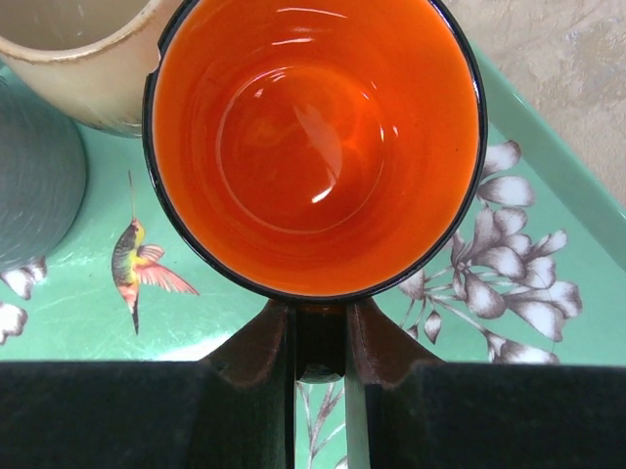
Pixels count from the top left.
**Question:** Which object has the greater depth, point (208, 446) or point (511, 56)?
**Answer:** Point (511, 56).

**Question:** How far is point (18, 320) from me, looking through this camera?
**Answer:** 23.1 cm.

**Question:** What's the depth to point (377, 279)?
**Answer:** 10.7 cm.

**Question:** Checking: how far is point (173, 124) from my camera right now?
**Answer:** 10.8 cm.

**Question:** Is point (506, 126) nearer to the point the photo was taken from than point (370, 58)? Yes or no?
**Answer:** No.

